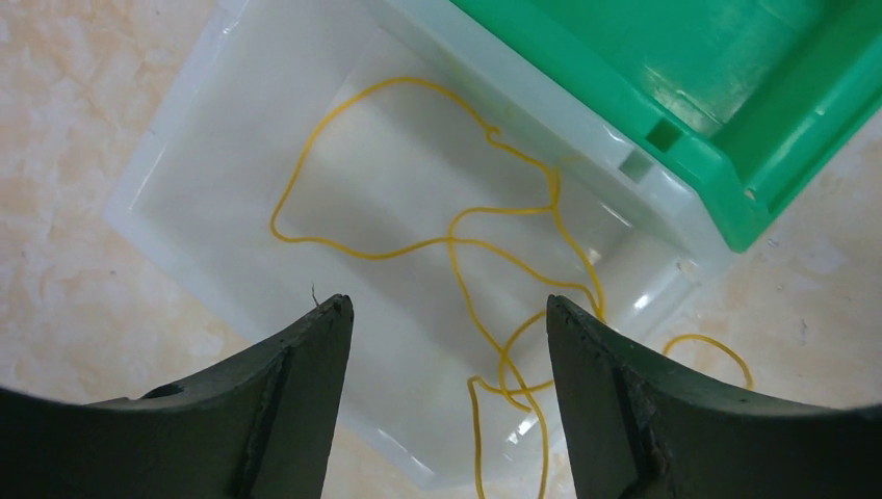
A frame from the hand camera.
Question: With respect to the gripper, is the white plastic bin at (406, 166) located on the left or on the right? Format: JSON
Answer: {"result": "left"}

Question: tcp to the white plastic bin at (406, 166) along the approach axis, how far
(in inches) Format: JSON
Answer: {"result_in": 3.1}

